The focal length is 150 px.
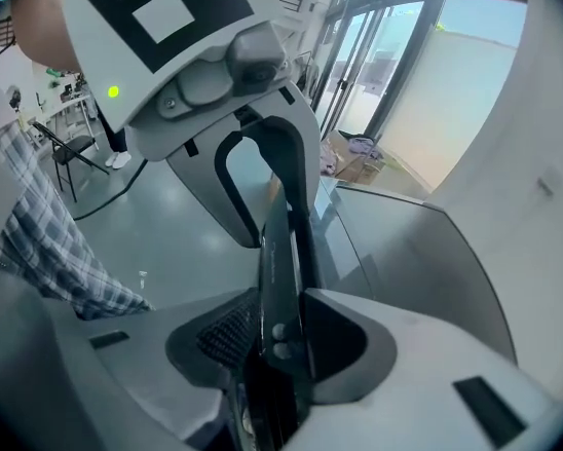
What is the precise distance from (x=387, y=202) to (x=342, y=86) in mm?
2429

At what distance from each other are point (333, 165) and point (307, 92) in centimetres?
229.9

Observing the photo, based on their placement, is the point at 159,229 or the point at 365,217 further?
the point at 159,229

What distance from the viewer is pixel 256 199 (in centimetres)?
153.2

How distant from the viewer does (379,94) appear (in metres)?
1.113

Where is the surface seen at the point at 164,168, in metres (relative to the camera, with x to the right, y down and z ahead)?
(-1.149, -0.542, 1.256)

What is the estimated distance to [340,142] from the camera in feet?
3.658

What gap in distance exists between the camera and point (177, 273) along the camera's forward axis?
820 mm

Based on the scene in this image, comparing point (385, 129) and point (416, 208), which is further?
point (385, 129)

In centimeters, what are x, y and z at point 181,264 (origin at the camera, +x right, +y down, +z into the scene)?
(-62.0, 24.8, 85.7)

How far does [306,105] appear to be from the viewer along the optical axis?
0.094m

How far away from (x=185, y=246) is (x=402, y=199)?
111.8cm

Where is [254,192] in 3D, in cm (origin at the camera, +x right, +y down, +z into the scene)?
(-28.6, -34.4, 158.5)

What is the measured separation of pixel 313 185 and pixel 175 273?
1014mm

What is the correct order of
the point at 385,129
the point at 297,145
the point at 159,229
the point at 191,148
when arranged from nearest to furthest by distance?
the point at 191,148 < the point at 297,145 < the point at 159,229 < the point at 385,129

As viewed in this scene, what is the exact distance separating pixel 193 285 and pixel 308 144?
99.7cm

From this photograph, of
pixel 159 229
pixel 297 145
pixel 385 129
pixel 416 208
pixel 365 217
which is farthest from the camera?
pixel 385 129

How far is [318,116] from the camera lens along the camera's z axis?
2.338 m

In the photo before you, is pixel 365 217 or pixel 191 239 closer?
pixel 365 217

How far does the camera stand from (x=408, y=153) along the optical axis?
97.8 cm

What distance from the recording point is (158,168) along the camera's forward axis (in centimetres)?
123.3

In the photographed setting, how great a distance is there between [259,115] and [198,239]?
106.5 centimetres

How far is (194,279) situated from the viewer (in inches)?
33.32
